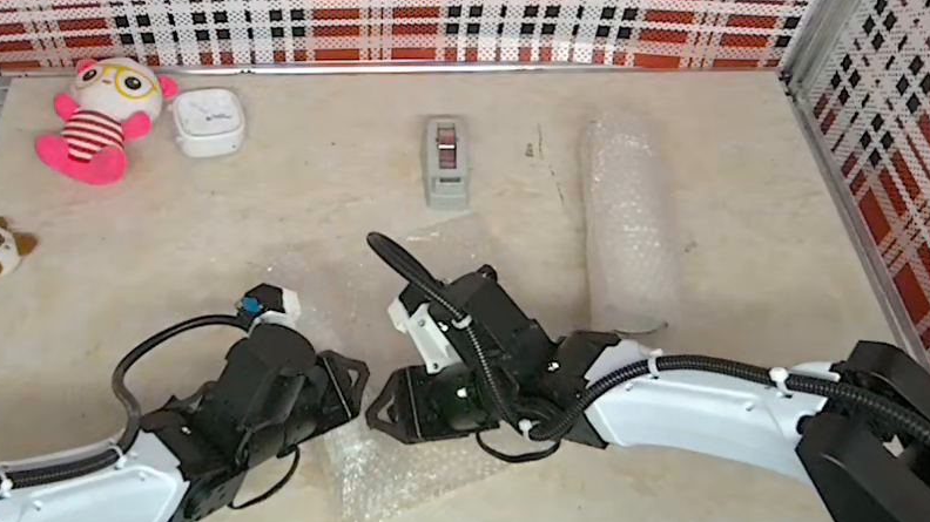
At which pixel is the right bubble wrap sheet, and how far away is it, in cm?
(632, 259), 93.6 cm
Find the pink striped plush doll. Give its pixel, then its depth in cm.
(112, 102), 111.8 cm
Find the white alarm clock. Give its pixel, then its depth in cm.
(210, 119), 114.1 cm
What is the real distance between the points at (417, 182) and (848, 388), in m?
0.658
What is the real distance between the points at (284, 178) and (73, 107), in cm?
28.9
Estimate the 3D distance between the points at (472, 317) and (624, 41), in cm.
71.6
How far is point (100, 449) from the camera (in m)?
0.570
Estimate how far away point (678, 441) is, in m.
0.575
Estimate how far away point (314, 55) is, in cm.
128.4
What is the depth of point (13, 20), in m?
1.205
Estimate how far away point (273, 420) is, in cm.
69.0
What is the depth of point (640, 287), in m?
0.908
